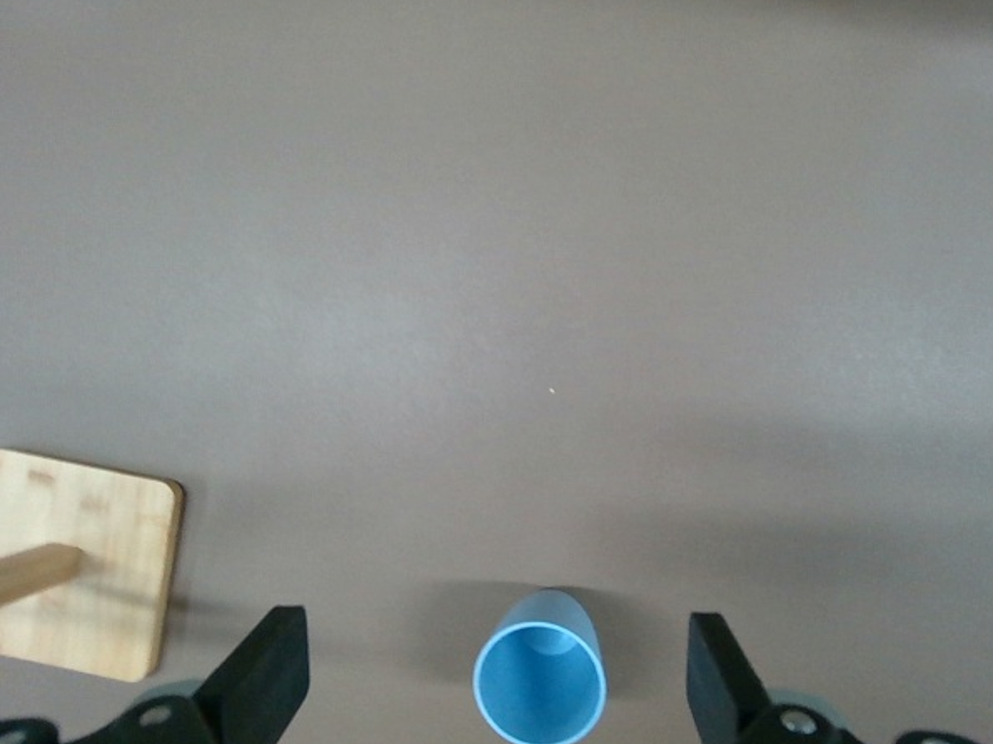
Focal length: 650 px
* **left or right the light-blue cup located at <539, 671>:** right
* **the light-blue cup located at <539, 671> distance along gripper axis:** 29.3 centimetres
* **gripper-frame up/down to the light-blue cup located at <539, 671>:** down: 16.0 centimetres
